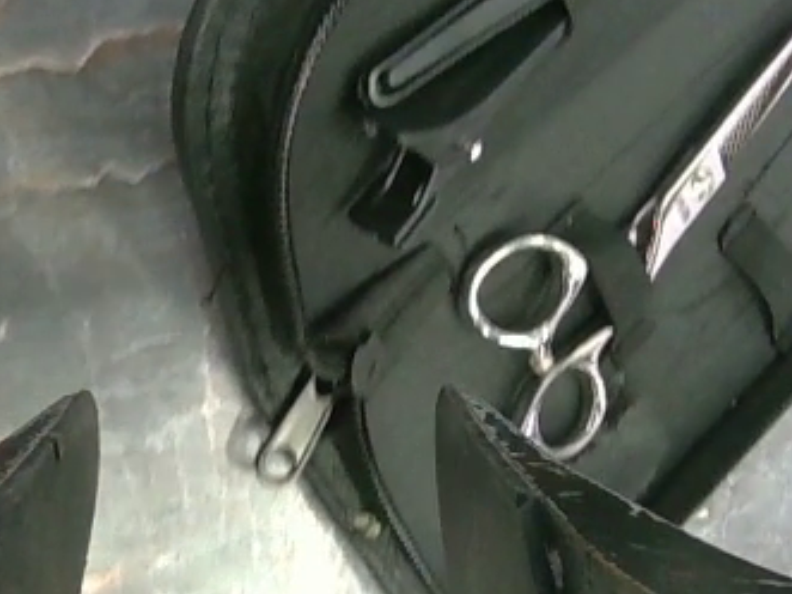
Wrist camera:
Input: Would lifting the silver scissors at (697, 178) straight up in the picture leave it on the right side of the image?
Output: Yes
Input: If the image were flipped top to bottom before planning, on which side, left or right, would the silver scissors at (697, 178) appear?
Output: Right
